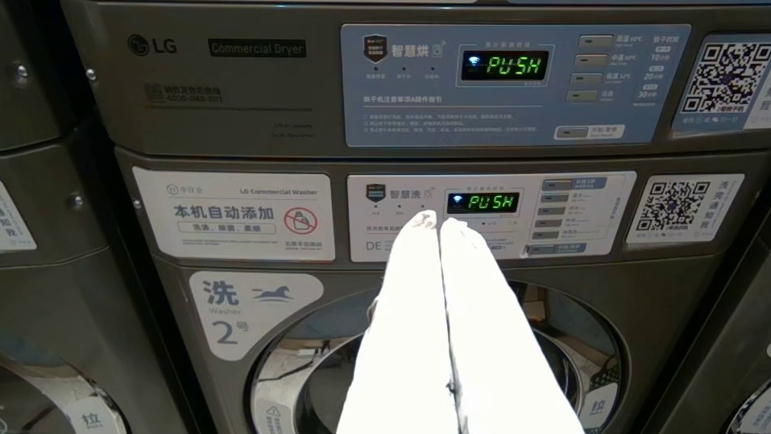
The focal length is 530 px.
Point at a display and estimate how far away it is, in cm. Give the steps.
Position in the image: (487, 64)
Endpoints: (461, 65), (546, 65)
Span in pixels = 546 - 461 = 85 px
True span ≈ 7.0 cm
Distance from the camera = focal length · true span / span in pixels = 530 · 7.0 / 85 = 43.6 cm
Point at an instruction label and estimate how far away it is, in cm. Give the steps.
Position in the image: (225, 216)
Endpoints: (147, 212), (332, 218)
Span in pixels = √((332 - 147)² + (218 - 212)²) = 185 px
True span ≈ 18.4 cm
Distance from the camera = focal length · true span / span in pixels = 530 · 18.4 / 185 = 52.7 cm
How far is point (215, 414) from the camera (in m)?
0.77
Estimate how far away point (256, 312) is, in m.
0.61
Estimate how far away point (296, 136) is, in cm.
46.1
